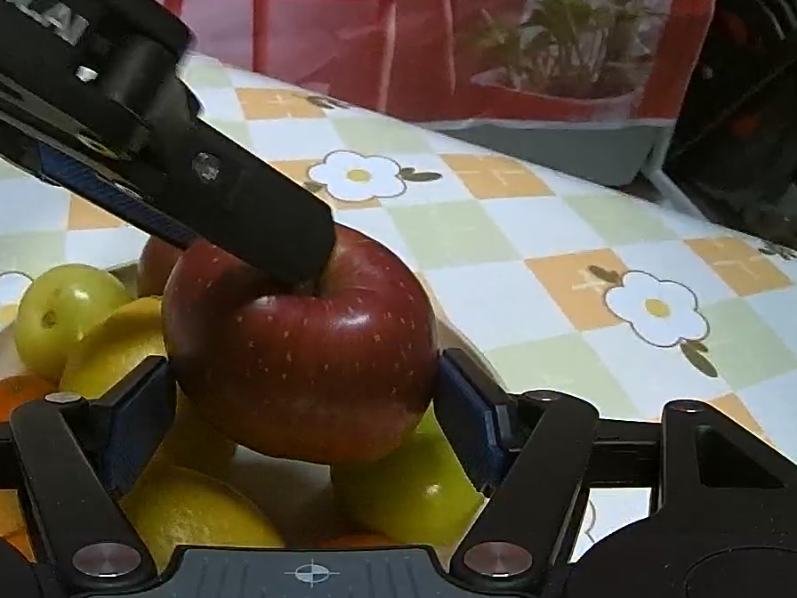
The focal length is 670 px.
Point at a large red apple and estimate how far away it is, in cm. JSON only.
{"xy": [322, 375], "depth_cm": 12.1}
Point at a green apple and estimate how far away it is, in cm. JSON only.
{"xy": [69, 300], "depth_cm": 21.4}
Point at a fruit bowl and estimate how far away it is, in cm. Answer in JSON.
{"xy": [292, 492], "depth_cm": 19.7}
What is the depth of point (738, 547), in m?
0.051
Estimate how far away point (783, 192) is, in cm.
100.3
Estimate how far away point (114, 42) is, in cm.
8.0
